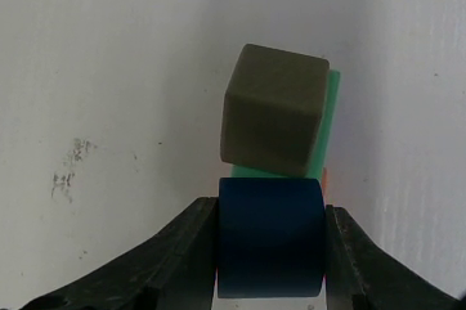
> With x increasing rightward, is the step dx from the green block at (x=321, y=149) to the image centre positive?
No.
> Pulling the green block at (x=321, y=149) to centre it in the picture: is the trailing edge its left or right side?
Right.
